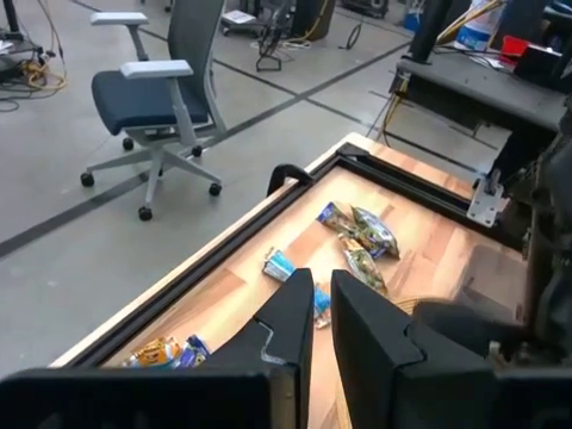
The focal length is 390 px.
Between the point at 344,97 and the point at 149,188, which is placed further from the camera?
the point at 344,97

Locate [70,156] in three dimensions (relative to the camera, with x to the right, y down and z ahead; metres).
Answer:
(-1.159, -0.311, 2.070)

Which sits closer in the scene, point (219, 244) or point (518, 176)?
point (219, 244)

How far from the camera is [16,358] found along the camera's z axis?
1.22 meters

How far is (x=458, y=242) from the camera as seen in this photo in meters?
0.71

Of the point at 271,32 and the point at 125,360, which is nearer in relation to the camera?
the point at 125,360

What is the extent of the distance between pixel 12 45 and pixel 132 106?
5.831 feet

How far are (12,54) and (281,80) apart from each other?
1998 millimetres

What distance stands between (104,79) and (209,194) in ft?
2.34

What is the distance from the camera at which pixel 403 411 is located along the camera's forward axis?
0.06 metres

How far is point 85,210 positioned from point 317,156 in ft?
4.61

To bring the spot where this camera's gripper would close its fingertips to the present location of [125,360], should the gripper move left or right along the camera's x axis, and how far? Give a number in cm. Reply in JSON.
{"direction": "left", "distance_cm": 18.7}

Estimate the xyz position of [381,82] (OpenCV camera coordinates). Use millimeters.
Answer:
(960, -1321, 3872)

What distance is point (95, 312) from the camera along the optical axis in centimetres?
138.8

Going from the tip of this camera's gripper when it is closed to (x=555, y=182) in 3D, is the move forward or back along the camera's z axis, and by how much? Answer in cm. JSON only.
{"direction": "forward", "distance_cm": 5.7}

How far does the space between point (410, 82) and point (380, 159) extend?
0.33 meters

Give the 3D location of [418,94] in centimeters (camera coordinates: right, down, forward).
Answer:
(36.8, -33.3, 107.0)

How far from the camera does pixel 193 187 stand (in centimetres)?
204.5

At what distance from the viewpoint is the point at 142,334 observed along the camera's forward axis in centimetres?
45.3

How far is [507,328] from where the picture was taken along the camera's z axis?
0.783ft

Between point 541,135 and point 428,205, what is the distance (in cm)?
38.9

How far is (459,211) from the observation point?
0.76 meters

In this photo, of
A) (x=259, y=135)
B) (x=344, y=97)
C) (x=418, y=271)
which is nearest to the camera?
(x=418, y=271)

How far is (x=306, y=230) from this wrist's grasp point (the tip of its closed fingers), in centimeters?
54.4

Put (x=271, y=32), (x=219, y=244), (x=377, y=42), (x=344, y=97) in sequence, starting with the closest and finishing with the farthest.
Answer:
1. (x=219, y=244)
2. (x=344, y=97)
3. (x=271, y=32)
4. (x=377, y=42)

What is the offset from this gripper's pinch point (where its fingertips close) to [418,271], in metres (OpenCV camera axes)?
(0.206, 0.073, 0.519)

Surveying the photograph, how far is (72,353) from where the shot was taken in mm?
411
